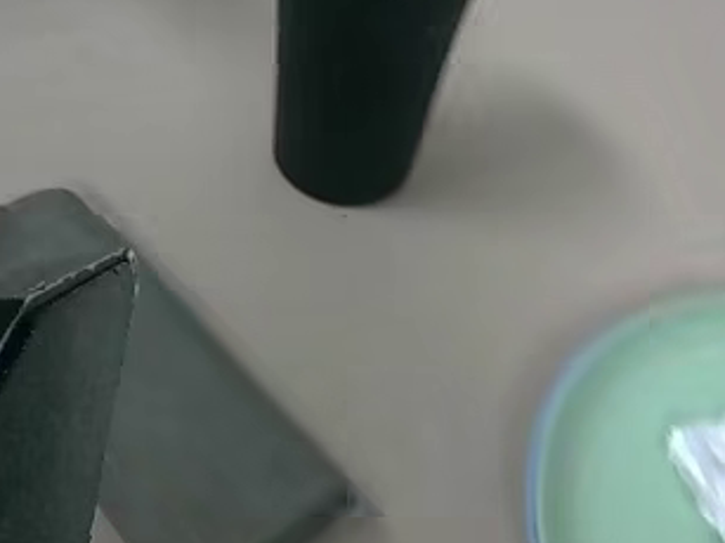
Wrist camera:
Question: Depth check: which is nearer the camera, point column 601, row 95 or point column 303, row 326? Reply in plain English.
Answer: It's point column 303, row 326.

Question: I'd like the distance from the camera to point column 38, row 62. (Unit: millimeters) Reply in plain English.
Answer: Its depth is about 400 millimeters.

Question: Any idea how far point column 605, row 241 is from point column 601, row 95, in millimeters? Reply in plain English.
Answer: Roughly 104 millimeters.

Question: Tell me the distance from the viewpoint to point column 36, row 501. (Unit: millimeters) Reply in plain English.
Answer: 77 millimeters or so.

